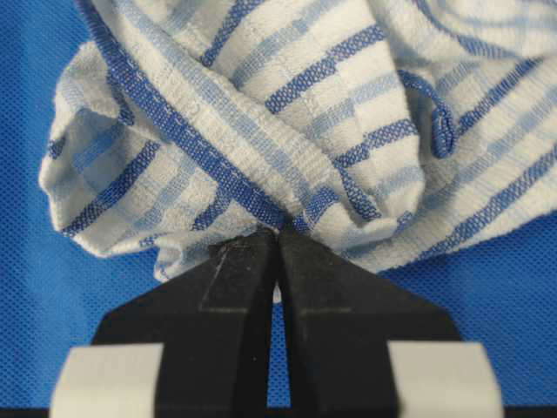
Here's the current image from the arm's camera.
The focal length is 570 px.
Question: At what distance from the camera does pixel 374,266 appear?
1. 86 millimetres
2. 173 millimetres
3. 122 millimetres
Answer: 2. 173 millimetres

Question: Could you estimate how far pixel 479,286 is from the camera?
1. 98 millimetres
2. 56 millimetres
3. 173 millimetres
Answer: 3. 173 millimetres

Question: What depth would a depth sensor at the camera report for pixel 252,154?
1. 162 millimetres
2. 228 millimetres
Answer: 1. 162 millimetres

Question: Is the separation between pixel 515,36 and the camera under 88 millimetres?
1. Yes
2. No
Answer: 2. No

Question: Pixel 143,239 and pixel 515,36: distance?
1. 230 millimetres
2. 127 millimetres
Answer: 2. 127 millimetres

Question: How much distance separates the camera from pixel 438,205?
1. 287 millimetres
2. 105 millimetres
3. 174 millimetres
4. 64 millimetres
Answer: 3. 174 millimetres

